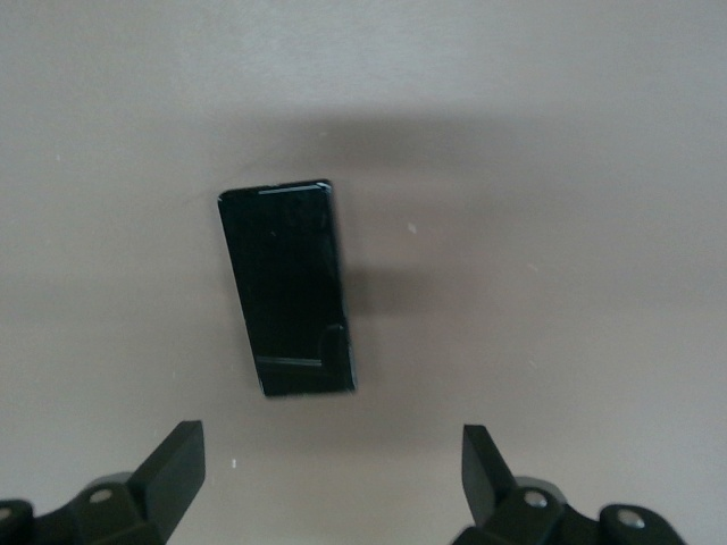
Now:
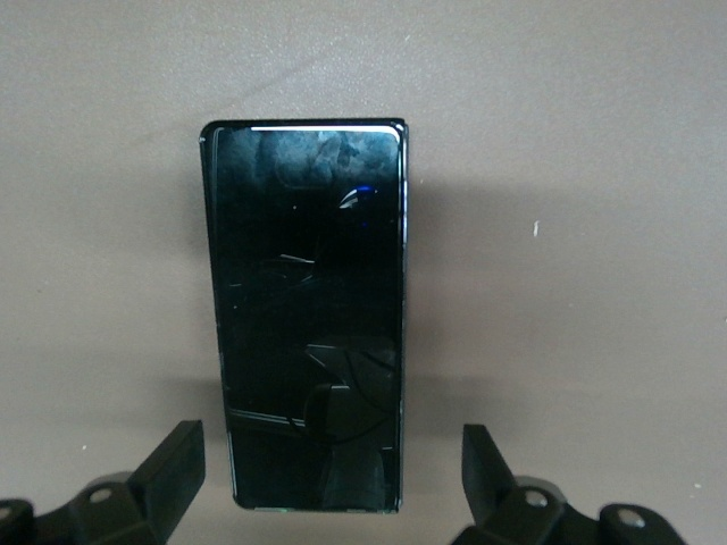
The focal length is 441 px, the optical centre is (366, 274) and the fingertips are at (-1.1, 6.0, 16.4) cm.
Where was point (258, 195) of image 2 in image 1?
[253, 230]
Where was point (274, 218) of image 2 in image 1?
[263, 242]
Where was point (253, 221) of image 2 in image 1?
[252, 245]
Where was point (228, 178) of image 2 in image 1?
[235, 223]
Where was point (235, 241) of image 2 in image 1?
[245, 259]
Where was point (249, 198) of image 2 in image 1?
[248, 232]
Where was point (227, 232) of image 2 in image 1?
[240, 254]
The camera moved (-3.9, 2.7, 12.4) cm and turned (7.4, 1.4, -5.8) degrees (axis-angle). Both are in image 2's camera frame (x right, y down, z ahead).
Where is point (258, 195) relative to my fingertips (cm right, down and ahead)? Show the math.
Match in image 1: (253, 230)
Lens distortion: small
With the camera's turn undone = (253, 230) rotated by (-7.4, -1.4, 5.8) degrees = (244, 275)
Parallax in y = 275 - 195 = 80 px
Pixels from centre = 275 - 274 = 1 px
Depth = (focal length × move down - pixels from centre × move ahead) / parallax = (441 × 2.7 - 1 × 12.4) / 80 = (1190.7 - 12.4) / 80 = 1178.3 / 80 = 14.7 cm
Right of the camera = (x - centre x) × depth / focal length = (258 - 366) × 14.7 / 441 = -3.6 cm
Down from the camera = (y - centre y) × depth / focal length = (195 - 274) × 14.7 / 441 = -2.6 cm
Offset = (right, down, depth) - fingertips = (-3.6, -2.6, 14.7) - (-1.1, 6.0, 16.4) = (-2.5, -8.6, -1.7) cm
Between the fingers? no
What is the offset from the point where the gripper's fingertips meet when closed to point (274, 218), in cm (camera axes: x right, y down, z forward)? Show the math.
Match in image 1: (263, 242)
Lens distortion: small
With the camera's turn undone = (263, 242) rotated by (-7.4, -1.4, 5.8) degrees = (253, 288)
Parallax in y = 288 - 218 = 70 px
Pixels from centre = 288 - 274 = 14 px
Depth = (focal length × move down - pixels from centre × move ahead) / parallax = (441 × 2.7 - 14 × 12.4) / 70 = (1190.7 - 173.6) / 70 = 1017.1 / 70 = 14.5 cm
Right of the camera = (x - centre x) × depth / focal length = (274 - 366) × 14.5 / 441 = -3.0 cm
Down from the camera = (y - centre y) × depth / focal length = (218 - 274) × 14.5 / 441 = -1.8 cm
Offset = (right, down, depth) - fingertips = (-3.0, -1.8, 14.5) - (-1.1, 6.0, 16.4) = (-1.9, -7.8, -1.9) cm
Between the fingers? no
